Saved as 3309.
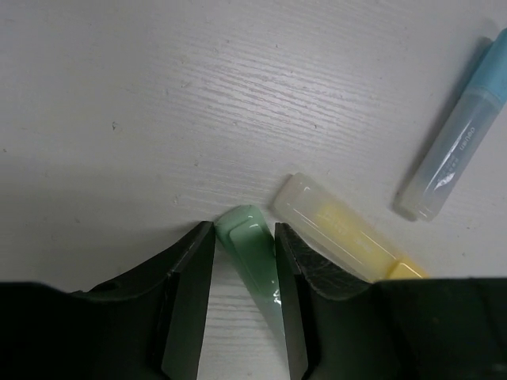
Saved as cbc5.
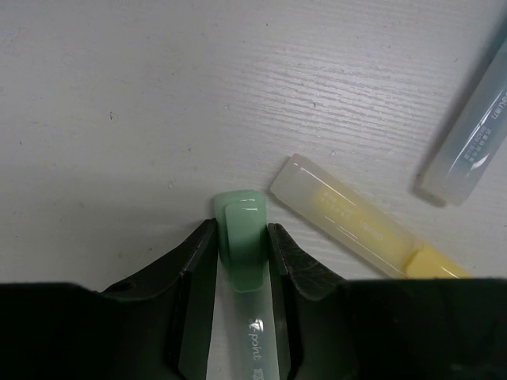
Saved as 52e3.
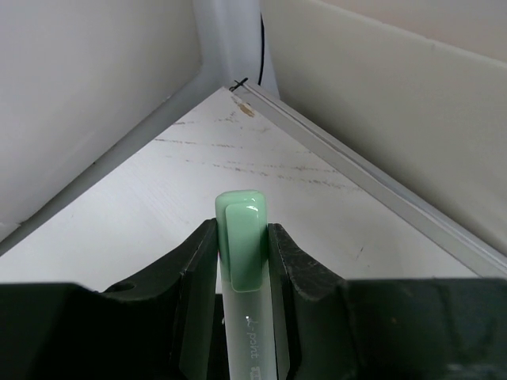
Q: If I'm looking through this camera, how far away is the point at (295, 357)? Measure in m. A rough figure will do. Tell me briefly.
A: I'd say 0.07 metres.
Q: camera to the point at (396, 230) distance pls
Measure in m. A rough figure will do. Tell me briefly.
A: Its depth is about 0.36 metres.
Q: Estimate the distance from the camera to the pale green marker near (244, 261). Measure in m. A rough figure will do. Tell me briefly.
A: I'd say 0.14 metres.
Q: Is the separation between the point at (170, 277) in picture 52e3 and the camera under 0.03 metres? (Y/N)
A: N.
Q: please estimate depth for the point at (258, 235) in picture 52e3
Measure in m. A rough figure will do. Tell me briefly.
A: Around 0.14 metres.
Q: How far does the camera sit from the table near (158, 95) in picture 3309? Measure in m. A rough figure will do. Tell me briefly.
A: That's 0.14 metres.
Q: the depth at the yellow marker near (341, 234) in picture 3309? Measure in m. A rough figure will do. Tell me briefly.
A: Maybe 0.16 metres.
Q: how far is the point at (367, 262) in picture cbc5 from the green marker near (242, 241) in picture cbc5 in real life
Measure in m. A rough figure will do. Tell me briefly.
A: About 0.07 metres, straight-line.
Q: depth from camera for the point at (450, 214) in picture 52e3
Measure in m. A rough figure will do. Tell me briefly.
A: Roughly 0.38 metres.
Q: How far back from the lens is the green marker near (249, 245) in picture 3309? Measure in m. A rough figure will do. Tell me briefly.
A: Roughly 0.15 metres.
